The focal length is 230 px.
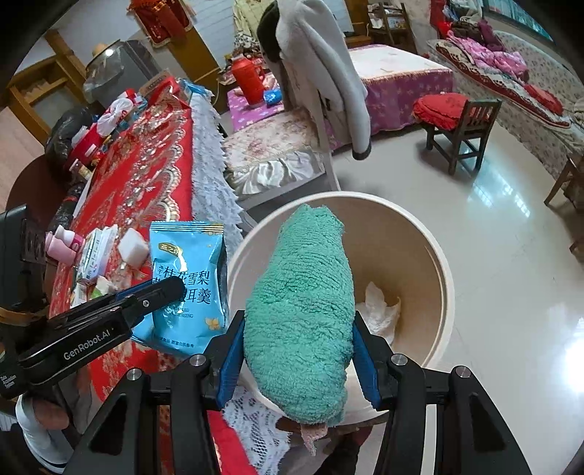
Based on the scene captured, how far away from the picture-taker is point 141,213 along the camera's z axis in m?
0.341

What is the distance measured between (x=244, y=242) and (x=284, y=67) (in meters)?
0.862

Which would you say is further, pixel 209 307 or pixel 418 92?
pixel 418 92

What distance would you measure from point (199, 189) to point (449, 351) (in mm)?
977

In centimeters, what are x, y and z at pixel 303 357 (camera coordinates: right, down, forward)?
(0.4, 3.7, 8.1)

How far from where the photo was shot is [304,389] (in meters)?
0.075

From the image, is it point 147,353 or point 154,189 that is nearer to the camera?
point 147,353

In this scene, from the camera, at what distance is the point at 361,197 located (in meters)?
0.256

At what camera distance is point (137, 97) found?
38.14 inches

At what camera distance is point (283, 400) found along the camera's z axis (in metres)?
0.077

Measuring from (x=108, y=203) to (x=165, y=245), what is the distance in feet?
1.744

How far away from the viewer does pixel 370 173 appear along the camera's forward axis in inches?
45.10

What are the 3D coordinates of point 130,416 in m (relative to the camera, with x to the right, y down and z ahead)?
(-0.048, 0.047, 0.041)

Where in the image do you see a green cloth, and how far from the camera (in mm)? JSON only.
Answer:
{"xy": [303, 303], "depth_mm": 96}

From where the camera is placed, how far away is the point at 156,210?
32.3cm

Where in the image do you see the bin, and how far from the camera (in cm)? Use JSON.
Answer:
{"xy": [444, 263], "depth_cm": 19.4}

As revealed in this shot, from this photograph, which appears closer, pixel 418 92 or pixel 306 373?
pixel 306 373

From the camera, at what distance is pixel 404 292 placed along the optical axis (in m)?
0.336

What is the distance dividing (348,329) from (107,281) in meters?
0.375
